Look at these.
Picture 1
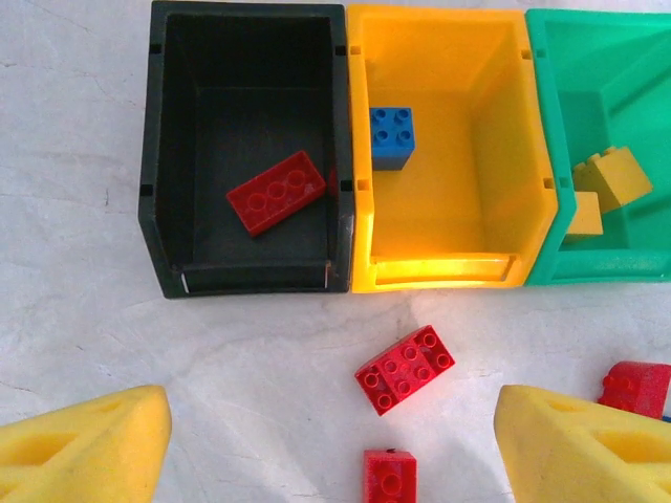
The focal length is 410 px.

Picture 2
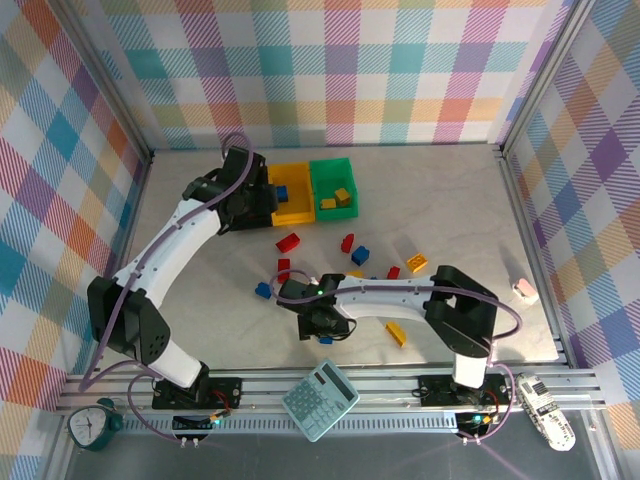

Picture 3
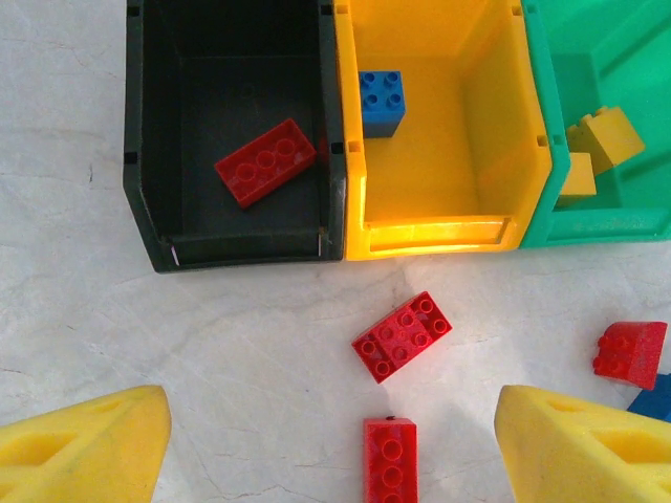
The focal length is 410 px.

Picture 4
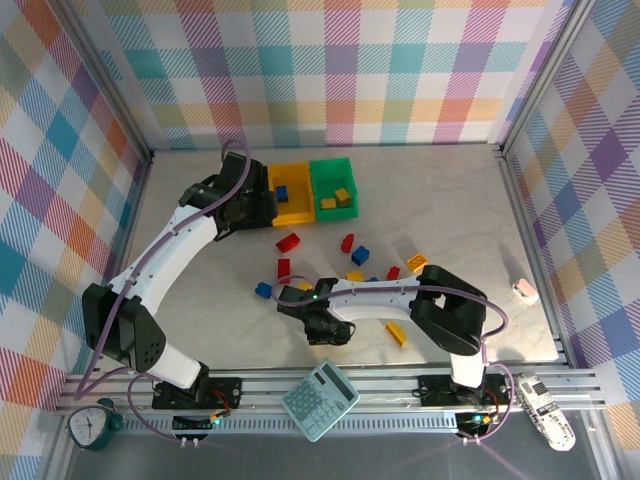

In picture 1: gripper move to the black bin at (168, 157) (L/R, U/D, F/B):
Left 3.9 inches, up 0.6 inches, forward 7.1 inches
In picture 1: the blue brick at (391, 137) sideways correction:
Right 1.7 inches
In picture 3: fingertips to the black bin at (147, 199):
7.1 inches
